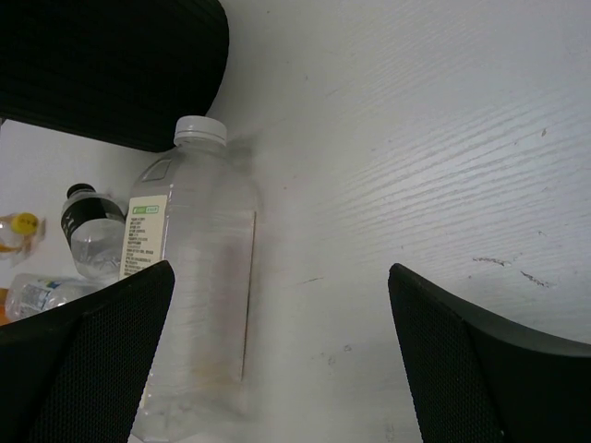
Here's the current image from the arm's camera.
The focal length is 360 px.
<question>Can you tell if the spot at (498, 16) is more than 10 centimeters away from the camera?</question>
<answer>yes</answer>
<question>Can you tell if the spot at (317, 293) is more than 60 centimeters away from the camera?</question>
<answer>no</answer>
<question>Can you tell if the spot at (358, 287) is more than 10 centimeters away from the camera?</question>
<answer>yes</answer>
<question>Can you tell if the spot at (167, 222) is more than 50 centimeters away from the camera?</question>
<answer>no</answer>
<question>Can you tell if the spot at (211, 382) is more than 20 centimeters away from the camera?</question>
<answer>yes</answer>
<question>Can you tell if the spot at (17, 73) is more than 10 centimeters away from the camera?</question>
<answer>yes</answer>
